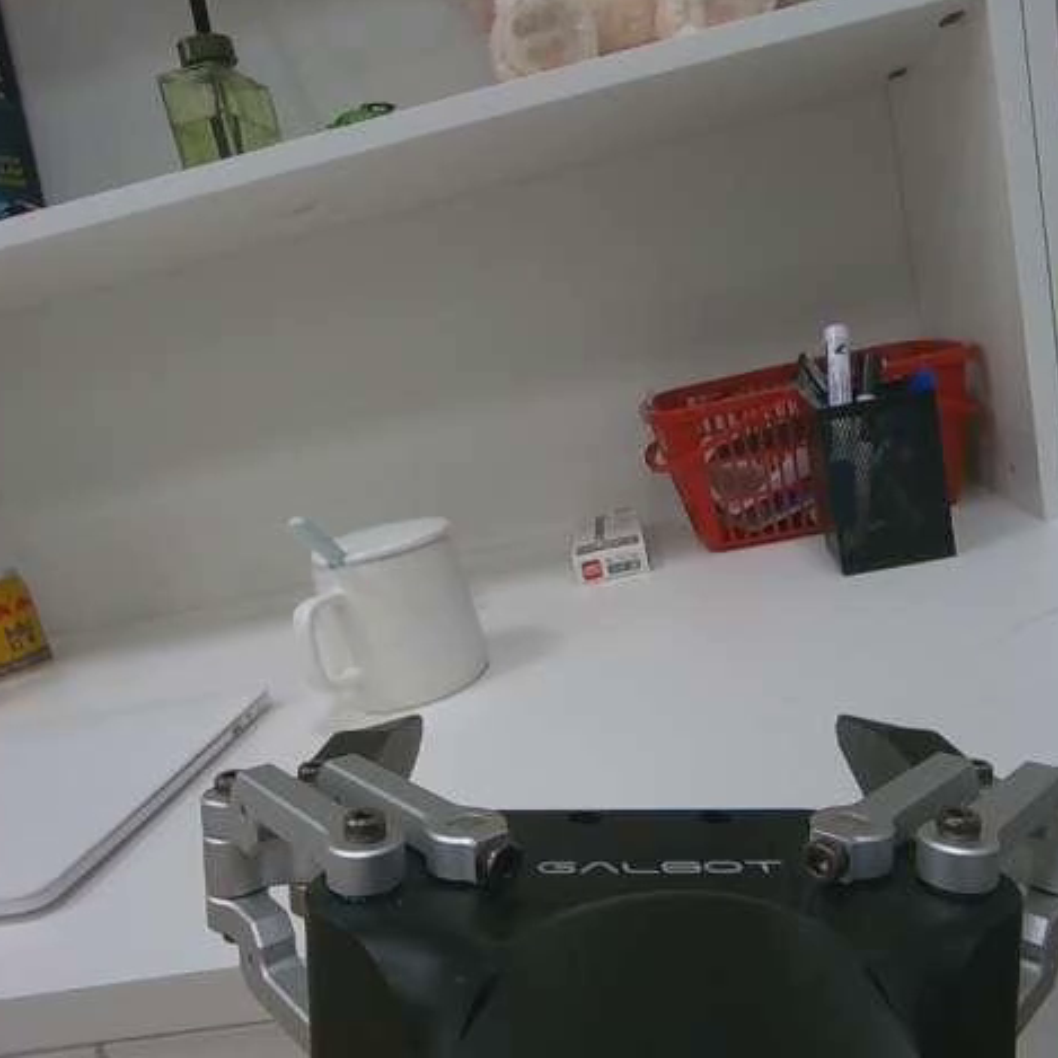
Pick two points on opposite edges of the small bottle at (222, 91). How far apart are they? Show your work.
True size ≈ 7.3 cm
Endpoints: (165, 109), (258, 81)
Size in the image = √((258 - 165)² + (109 - 81)²) = 97 px
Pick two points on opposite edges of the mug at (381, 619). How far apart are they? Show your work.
True size ≈ 10.1 cm
Endpoints: (299, 643), (470, 594)
Size in the image = √((470 - 299)² + (643 - 594)²) = 178 px
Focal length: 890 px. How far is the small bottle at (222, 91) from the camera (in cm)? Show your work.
Distance from the camera = focal length · true size / size in the image = 890 · 7.3 / 97 = 67.0 cm
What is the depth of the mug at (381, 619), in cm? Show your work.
Distance from the camera = focal length · true size / size in the image = 890 · 10.1 / 178 = 50.5 cm
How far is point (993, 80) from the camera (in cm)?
52.9
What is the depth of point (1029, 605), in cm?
46.2
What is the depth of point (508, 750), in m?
0.43
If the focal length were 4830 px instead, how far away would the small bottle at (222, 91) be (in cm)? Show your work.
Distance from the camera = focal length · true size / size in the image = 4830 · 7.3 / 97 = 363.5 cm
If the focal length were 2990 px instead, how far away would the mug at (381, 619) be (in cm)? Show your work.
Distance from the camera = focal length · true size / size in the image = 2990 · 10.1 / 178 = 169.7 cm
